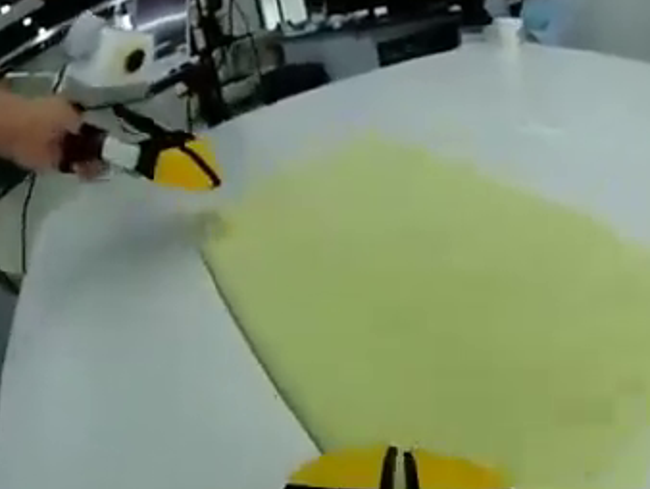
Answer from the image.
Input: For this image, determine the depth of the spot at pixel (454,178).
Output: Approx. 32.9 centimetres
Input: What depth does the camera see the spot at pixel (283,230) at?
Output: Approx. 32.3 centimetres
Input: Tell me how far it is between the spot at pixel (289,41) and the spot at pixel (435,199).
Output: Approx. 282.3 centimetres
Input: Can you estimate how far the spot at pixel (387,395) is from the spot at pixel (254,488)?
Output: Approx. 7.4 centimetres
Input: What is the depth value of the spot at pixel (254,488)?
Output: Approx. 15.3 centimetres
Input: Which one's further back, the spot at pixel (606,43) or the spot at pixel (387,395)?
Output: The spot at pixel (606,43)
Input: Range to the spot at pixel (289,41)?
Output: Approx. 270.9 centimetres
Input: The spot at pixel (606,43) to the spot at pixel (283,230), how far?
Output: Approx. 260.4 centimetres
